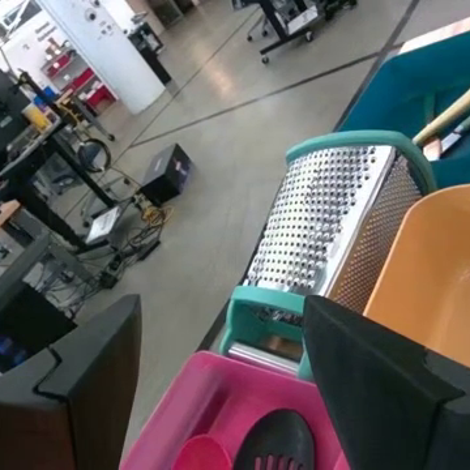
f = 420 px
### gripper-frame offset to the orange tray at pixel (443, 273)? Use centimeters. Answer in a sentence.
In the end effector's own frame, reaching the orange tray at pixel (443, 273) takes a move of 21 centimetres right, 10 centimetres down and 24 centimetres forward.

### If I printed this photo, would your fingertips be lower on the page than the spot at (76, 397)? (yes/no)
No.

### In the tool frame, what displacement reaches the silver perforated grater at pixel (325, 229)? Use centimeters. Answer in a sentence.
It's 12 centimetres right, 7 centimetres down and 27 centimetres forward in the gripper's frame.

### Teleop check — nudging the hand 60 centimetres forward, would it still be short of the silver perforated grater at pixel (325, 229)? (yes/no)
No

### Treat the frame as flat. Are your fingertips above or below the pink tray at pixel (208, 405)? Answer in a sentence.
In the frame, the fingertips are above the pink tray at pixel (208, 405).

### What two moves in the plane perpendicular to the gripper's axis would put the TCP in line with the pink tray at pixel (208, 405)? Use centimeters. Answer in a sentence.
The sideways and vertical offset from the gripper's axis to the pink tray at pixel (208, 405) is 1 centimetre right and 24 centimetres down.

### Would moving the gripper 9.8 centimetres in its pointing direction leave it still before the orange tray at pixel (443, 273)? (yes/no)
Yes

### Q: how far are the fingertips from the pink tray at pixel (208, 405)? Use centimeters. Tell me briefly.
34 centimetres in a straight line.

